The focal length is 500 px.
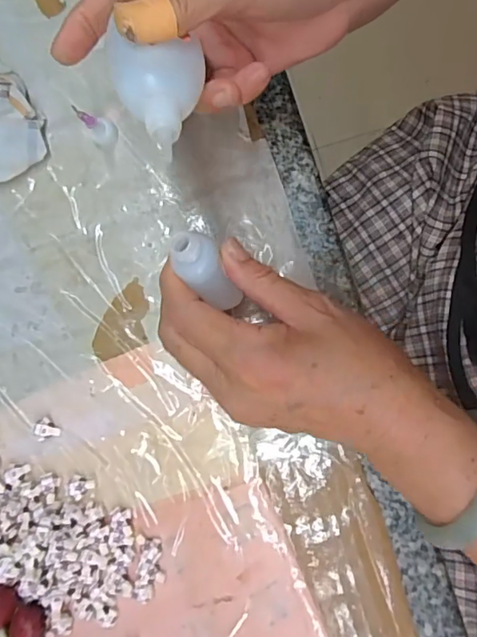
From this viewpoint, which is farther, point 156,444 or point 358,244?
point 358,244

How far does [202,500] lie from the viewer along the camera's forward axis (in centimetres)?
30.9

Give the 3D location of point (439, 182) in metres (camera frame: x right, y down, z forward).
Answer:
(0.148, -0.102, 0.351)

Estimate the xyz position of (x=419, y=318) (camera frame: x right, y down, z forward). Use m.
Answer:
(0.140, -0.003, 0.384)

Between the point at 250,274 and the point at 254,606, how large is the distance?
0.18 meters

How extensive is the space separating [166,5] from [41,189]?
6.27 inches

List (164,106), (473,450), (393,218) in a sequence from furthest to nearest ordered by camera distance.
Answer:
(393,218) → (473,450) → (164,106)

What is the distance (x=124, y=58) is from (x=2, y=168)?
140 millimetres

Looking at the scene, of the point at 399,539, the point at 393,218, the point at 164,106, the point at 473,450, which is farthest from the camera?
the point at 393,218

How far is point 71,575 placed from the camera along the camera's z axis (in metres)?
0.31

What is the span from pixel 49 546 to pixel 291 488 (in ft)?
0.44

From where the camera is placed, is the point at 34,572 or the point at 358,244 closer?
the point at 34,572

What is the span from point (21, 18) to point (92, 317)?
0.21 m

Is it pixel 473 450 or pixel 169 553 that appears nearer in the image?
pixel 473 450

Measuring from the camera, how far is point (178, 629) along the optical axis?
31.0 cm

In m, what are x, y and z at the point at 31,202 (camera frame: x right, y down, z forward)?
(-0.132, -0.077, 0.325)

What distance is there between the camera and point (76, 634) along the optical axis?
1.035ft

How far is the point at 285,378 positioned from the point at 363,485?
118 millimetres

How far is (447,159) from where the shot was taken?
1.173ft

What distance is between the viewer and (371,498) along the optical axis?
30.3 centimetres

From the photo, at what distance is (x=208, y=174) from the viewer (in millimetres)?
313

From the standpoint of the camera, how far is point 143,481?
312 mm

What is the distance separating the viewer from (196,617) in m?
0.31
